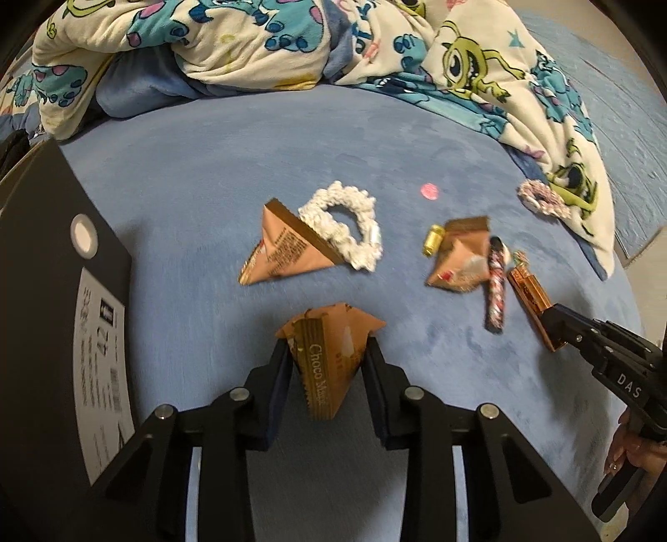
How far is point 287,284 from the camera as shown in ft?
0.527

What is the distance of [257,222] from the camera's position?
7.25 inches

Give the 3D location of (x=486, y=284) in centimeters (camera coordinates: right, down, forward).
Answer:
(12.5, 0.4, 17.3)

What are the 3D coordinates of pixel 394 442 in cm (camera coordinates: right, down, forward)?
(2.0, 4.8, 6.3)

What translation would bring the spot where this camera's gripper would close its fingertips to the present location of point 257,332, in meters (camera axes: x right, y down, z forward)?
(-0.040, -0.003, 0.013)

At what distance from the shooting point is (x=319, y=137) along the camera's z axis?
25.1cm

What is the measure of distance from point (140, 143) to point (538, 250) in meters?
0.508

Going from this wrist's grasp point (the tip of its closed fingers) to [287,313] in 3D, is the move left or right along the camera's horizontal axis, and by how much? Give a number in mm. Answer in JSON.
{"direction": "left", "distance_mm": 24}

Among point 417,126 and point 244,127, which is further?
point 417,126

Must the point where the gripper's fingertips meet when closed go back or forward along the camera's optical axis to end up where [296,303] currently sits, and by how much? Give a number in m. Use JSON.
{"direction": "forward", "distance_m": 0.025}

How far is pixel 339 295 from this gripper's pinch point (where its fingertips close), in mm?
39

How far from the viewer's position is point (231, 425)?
6.1cm

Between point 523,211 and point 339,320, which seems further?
point 523,211

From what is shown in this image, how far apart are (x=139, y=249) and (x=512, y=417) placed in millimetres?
307

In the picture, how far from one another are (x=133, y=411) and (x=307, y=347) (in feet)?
0.419

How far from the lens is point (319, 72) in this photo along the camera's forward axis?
32.7cm

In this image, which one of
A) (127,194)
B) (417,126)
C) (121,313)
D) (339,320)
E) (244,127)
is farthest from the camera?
(417,126)

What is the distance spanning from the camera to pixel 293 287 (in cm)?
16.0

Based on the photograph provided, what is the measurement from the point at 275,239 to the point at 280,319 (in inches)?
1.85

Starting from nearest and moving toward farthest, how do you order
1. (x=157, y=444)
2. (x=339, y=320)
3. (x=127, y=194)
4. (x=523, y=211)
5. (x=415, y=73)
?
(x=157, y=444) → (x=339, y=320) → (x=127, y=194) → (x=523, y=211) → (x=415, y=73)

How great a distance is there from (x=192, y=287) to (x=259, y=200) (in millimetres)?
88

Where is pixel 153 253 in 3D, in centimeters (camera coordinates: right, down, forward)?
(-13.3, -1.9, 16.4)

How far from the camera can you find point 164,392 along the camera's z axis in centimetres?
11.9

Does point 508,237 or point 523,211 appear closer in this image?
point 508,237

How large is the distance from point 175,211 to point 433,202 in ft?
0.748

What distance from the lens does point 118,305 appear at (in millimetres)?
127

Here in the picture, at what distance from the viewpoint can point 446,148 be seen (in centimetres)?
26.9
